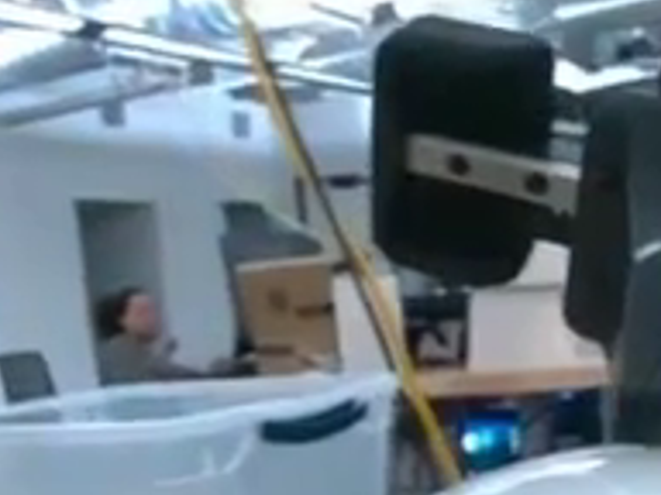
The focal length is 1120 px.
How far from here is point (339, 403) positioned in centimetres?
102.2

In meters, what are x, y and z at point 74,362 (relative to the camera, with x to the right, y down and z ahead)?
(-1.371, 0.637, 6.166)

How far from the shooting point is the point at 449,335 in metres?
2.911

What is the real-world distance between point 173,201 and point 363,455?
5.555 m

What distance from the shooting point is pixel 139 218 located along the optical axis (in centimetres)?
645.3

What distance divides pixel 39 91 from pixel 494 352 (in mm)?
4413

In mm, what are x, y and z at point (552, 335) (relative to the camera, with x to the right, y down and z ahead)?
(557, 220, 2742)

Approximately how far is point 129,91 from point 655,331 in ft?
21.642

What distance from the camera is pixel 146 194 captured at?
6.502 metres

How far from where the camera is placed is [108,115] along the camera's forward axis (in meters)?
6.552

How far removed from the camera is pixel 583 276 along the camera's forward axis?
26.4cm

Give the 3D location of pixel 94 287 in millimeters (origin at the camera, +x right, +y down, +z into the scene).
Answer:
(-1277, 234, 6302)

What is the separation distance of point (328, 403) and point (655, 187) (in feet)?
2.607

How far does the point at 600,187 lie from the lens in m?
0.262

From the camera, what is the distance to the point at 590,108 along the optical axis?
266mm

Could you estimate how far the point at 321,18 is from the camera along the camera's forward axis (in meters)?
6.244
